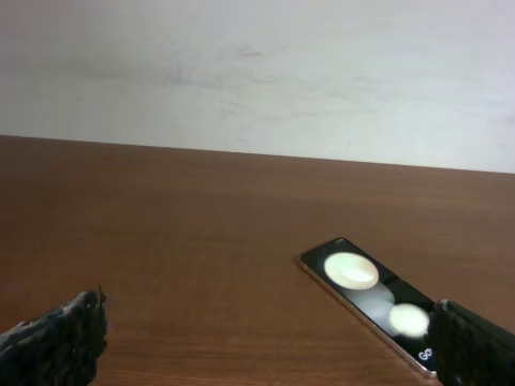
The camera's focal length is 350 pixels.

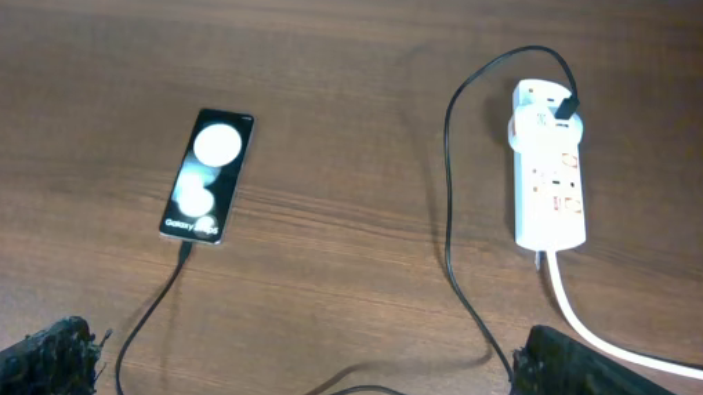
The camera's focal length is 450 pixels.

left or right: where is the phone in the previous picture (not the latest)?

Right

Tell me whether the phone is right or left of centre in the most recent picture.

Left

